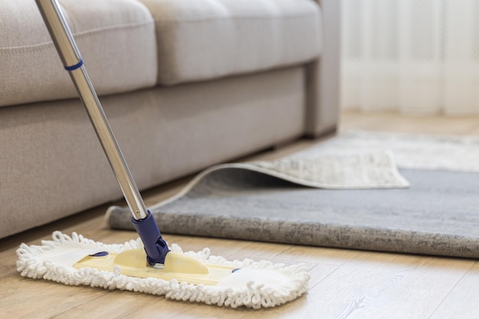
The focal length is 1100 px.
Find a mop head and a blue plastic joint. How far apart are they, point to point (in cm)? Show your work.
Mop head: pixel (221, 294), depth ≈ 161.7 cm
Blue plastic joint: pixel (151, 239), depth ≈ 169.3 cm
Offset across the image ≈ 13.1 cm
Depth offset = 169.3 - 161.7 = 7.6 cm
Distance = √(offset across the image² + depth offset²) = √(13.1² + 7.6²) = 15.1 cm
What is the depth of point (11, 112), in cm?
194.9
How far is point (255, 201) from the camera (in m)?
2.217
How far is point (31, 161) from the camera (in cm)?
199.5
